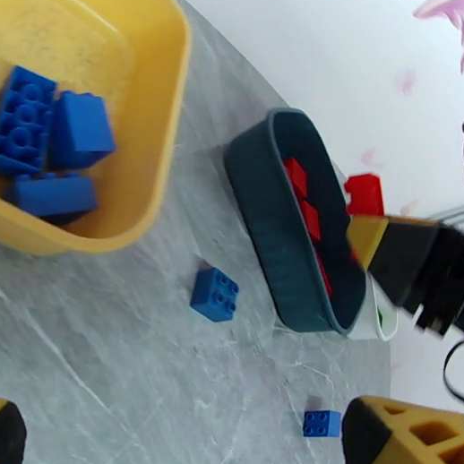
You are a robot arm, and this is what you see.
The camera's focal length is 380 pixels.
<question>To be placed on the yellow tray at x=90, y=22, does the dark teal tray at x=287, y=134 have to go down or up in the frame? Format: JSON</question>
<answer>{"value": "up"}</answer>
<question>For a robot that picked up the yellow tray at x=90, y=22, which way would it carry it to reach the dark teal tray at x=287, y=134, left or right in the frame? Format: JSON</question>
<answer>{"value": "right"}</answer>
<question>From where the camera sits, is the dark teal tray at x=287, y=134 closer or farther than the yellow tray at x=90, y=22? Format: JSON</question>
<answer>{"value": "farther"}</answer>
